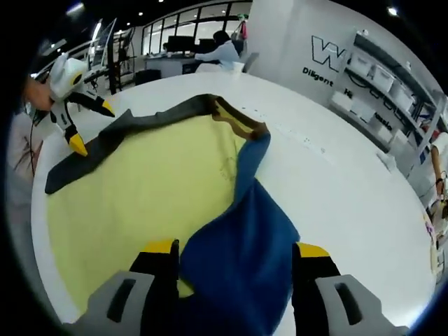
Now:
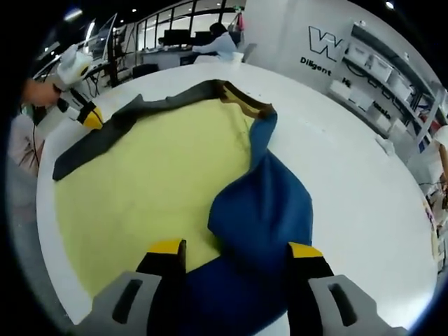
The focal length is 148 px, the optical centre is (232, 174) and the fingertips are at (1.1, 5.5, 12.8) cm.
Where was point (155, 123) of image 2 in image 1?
[144, 141]
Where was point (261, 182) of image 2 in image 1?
[242, 221]
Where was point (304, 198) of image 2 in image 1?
[291, 237]
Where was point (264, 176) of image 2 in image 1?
[246, 214]
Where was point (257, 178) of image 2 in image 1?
[239, 216]
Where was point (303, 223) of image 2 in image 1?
[284, 268]
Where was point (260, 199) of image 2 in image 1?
[239, 242]
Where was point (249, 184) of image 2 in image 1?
[230, 223]
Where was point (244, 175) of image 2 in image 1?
[226, 212]
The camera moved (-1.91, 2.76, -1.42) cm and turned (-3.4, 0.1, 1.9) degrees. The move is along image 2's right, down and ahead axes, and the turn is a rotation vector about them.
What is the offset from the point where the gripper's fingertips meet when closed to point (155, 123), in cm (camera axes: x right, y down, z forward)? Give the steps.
Match in image 1: (144, 141)
Lens distortion: too large to triangulate
Depth ~ 22.5 cm
Right of the camera ~ -13.5 cm
Down from the camera ~ -9.0 cm
From the fingertips = (right, down, depth) - fingertips = (-13.5, -9.0, 22.5) - (1.1, 5.5, 12.8) = (-14.6, -14.5, 9.7) cm
Would closing now pinch that exact spot? no
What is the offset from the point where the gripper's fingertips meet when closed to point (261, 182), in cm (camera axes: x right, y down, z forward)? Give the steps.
Match in image 1: (242, 221)
Lens distortion: small
Corrected for the turn = (242, 221) rotated by (3.4, -0.1, -1.9) degrees = (243, 211)
Disparity in y = 211 - 182 = 29 px
Pixels from centre = 211 - 174 = 37 px
Depth = (focal length * move down - pixels from centre * move ahead) / disparity = (148 * 2.76 - 37 * (-1.42)) / 29 = (408.48 - (-52.54)) / 29 = 461.02 / 29 = 15.9 cm
Right of the camera = (x - centre x) * depth / focal length = (261 - 232) * 15.9 / 148 = 3.1 cm
Down from the camera = (y - centre y) * depth / focal length = (182 - 174) * 15.9 / 148 = 0.9 cm
From the fingertips = (right, down, depth) - fingertips = (3.1, 0.9, 15.9) - (1.1, 5.5, 12.8) = (2.0, -4.6, 3.1) cm
Would closing now pinch that exact spot? no
